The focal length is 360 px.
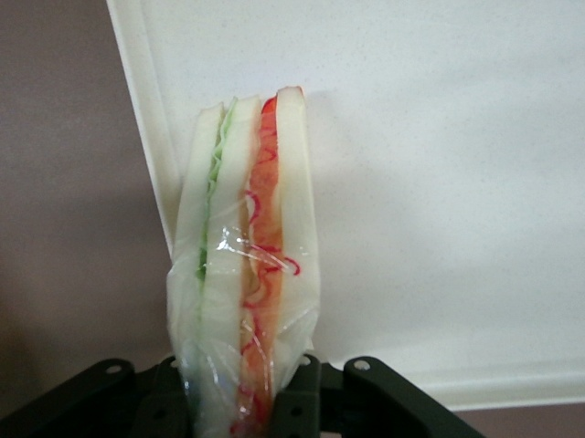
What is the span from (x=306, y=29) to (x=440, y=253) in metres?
0.13

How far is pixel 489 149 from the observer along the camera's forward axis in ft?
0.58

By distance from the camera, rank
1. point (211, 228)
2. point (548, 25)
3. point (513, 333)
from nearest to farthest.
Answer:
point (211, 228)
point (548, 25)
point (513, 333)

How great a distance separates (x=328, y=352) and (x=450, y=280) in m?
0.08

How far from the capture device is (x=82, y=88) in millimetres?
186

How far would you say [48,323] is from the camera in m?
0.22

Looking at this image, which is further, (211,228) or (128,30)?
(128,30)

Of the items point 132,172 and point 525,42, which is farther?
point 132,172

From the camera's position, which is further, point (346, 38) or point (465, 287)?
point (465, 287)

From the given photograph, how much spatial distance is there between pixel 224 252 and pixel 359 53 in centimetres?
11.7

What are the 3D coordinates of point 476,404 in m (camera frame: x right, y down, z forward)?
(0.109, 0.109, 0.211)

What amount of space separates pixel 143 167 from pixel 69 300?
0.327 ft

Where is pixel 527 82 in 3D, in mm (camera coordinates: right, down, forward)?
(112, -68, 169)

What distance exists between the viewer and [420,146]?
0.18 m

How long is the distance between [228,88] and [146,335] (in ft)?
0.51

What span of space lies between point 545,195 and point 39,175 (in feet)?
0.90

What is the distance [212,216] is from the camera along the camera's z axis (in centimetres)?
14.2

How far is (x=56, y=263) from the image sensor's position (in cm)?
21.2

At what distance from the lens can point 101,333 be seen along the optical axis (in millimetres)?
221

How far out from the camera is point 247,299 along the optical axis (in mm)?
123

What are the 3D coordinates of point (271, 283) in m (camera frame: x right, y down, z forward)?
(-0.008, 0.021, 0.127)

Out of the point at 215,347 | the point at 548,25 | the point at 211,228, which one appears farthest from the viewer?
the point at 548,25

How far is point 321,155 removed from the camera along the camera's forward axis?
184mm
